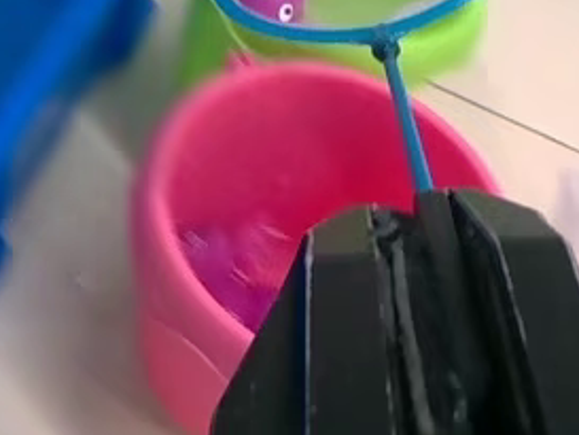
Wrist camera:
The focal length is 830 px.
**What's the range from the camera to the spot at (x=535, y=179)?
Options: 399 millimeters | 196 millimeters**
399 millimeters

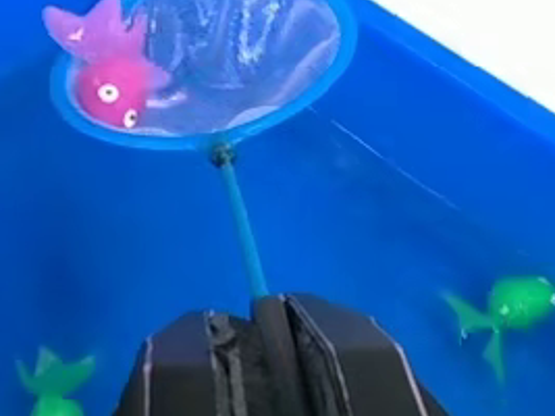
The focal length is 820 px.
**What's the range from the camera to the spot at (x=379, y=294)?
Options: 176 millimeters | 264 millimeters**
264 millimeters

